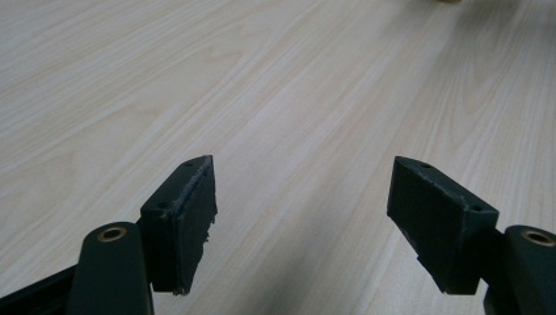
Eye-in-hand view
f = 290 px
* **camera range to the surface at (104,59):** 8.1 in
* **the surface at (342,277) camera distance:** 5.4 in
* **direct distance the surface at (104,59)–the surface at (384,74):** 8.3 in
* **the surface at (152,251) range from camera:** 2.7 in
